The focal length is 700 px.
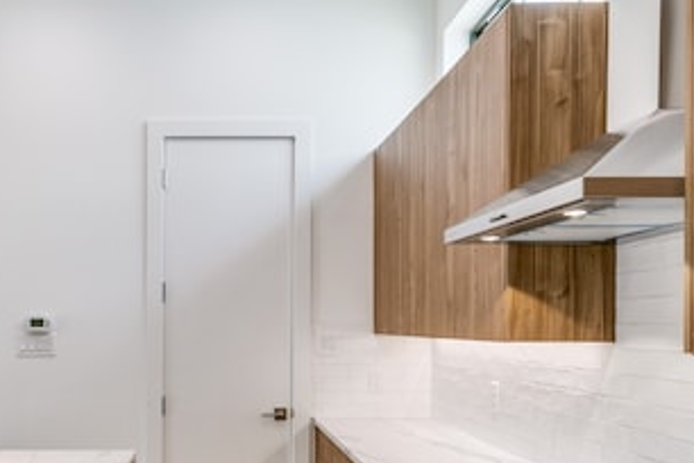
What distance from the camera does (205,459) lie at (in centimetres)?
354

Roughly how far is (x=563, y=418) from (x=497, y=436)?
538mm

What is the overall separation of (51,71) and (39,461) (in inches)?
86.3

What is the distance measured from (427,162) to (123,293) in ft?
5.53

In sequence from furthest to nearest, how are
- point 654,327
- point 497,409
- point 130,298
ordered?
point 130,298, point 497,409, point 654,327

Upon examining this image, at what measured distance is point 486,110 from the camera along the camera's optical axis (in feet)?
7.94

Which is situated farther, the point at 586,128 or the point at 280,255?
the point at 280,255

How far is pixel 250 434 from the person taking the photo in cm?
360

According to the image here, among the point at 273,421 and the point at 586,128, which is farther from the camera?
the point at 273,421

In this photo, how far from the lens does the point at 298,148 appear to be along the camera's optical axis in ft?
12.5

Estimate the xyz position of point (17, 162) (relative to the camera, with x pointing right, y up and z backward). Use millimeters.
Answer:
(-1748, 380, -3536)

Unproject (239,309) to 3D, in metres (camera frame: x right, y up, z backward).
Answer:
(-0.58, -0.41, -3.67)

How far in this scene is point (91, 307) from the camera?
352cm

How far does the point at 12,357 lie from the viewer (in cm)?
340

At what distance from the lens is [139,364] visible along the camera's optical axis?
11.6ft

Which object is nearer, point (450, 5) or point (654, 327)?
point (654, 327)

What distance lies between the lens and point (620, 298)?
2.26 meters

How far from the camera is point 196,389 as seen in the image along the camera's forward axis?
358 centimetres

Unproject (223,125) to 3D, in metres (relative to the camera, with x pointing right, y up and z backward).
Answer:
(-0.67, 0.55, -3.75)

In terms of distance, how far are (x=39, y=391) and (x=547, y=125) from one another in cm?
269

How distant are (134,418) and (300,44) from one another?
7.13 feet

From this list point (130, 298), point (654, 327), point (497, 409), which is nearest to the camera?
point (654, 327)

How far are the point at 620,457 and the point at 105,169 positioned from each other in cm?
271
